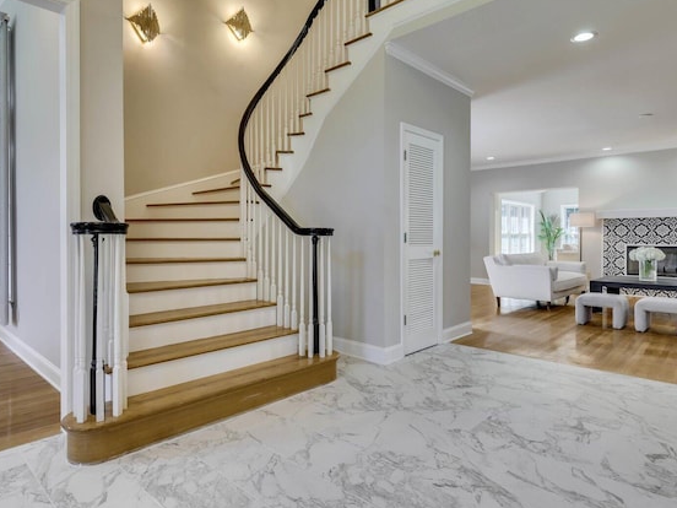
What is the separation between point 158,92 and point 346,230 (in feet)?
9.50

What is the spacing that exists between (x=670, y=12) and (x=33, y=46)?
4.72 metres

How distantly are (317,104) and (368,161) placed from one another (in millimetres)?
891

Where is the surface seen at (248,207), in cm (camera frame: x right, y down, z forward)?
(-82, -42, 387)

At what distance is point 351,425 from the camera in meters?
2.49

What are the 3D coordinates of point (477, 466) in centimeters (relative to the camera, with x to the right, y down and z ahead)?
(66, 101, 206)

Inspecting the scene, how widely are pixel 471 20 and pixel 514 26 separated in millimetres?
351

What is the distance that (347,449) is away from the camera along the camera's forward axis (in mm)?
2199

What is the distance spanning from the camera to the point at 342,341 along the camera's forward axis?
155 inches

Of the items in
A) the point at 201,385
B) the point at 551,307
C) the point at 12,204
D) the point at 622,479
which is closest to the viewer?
the point at 622,479

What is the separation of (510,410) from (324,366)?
1.26 meters

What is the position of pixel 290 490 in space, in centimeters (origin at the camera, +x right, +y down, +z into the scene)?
(-21, 101, 185)

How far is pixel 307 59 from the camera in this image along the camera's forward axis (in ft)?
14.3

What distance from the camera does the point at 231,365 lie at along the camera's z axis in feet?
9.28

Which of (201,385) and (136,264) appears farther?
(136,264)

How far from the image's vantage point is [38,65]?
3162 millimetres

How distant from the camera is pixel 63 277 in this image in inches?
87.7

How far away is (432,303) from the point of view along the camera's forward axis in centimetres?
426

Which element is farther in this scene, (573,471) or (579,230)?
(579,230)

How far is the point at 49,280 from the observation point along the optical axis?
300 cm

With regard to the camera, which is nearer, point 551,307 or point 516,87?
point 516,87

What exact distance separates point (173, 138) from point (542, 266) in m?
5.28

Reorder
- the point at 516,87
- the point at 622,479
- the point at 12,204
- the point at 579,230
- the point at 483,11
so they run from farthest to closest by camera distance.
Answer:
the point at 579,230, the point at 516,87, the point at 12,204, the point at 483,11, the point at 622,479
